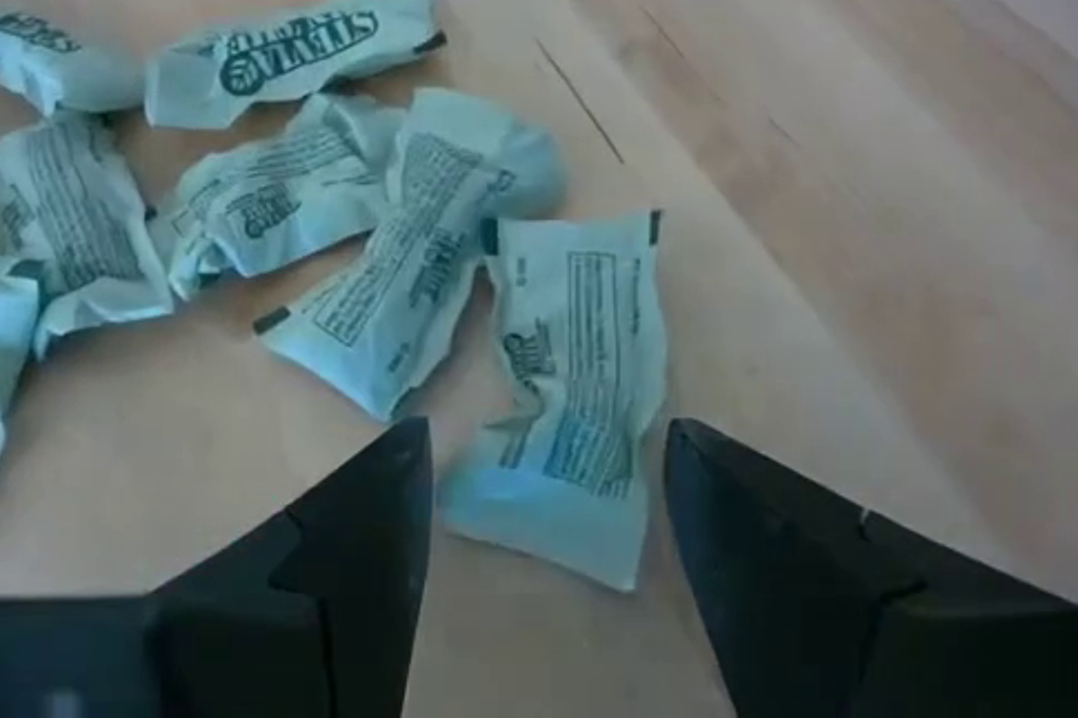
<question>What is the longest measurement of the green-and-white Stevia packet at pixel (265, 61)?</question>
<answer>6.0 cm</answer>
